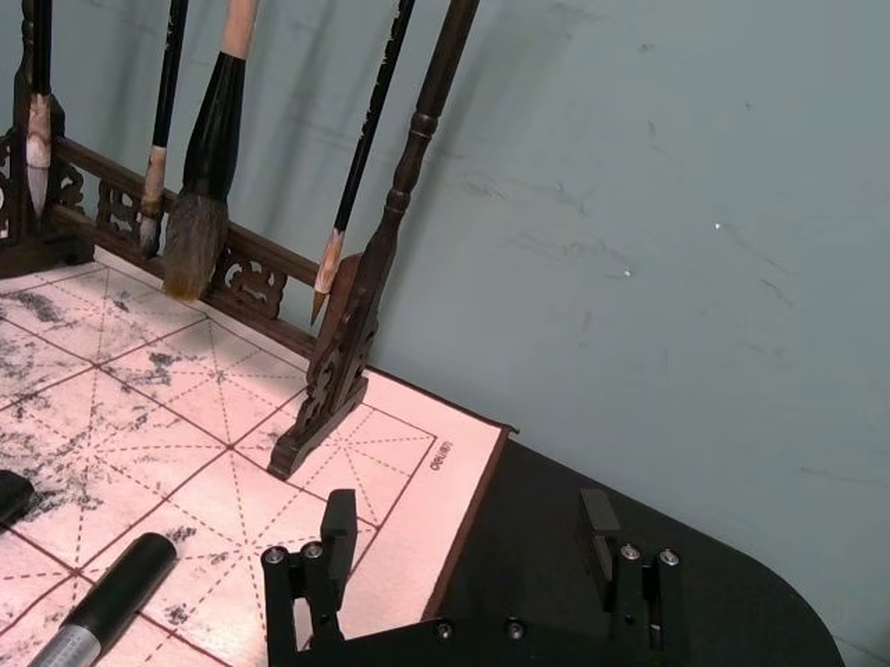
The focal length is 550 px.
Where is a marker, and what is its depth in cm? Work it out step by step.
Pixel: (118, 591)
Opposite edges: (88, 593), (127, 628)
Size in the image = √((127 − 88)² + (628 − 593)²) = 52 px
True size ≈ 2.1 cm
Depth = focal length × true size ÷ size in the image = 550 × 2.1 ÷ 52 = 22.2 cm
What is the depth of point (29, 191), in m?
0.35
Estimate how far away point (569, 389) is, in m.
0.42
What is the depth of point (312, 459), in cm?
33.5
